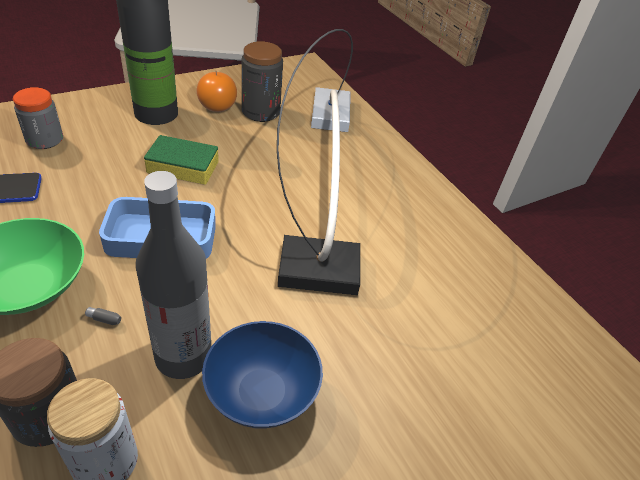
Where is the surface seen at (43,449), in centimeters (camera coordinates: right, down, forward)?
(-31.9, 24.2, 63.2)

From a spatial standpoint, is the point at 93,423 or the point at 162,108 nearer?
the point at 93,423

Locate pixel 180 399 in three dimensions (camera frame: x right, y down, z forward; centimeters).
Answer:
(-17.7, 20.2, 69.3)

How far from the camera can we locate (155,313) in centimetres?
61.9

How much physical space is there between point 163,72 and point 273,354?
605mm

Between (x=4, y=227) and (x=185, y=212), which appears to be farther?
(x=185, y=212)

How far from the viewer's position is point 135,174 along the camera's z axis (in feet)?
3.249

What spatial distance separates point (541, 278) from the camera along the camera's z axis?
2.986ft

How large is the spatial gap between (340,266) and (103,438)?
0.421 meters

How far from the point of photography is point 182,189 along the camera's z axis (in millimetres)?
975

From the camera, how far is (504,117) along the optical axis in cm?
250.7

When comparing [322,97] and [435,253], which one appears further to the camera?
[322,97]

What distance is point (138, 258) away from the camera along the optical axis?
0.593 m

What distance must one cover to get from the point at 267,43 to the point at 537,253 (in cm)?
124.4

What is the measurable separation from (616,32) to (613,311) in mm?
847

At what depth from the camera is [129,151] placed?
103.5 cm

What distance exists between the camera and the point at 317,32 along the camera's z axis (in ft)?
9.620
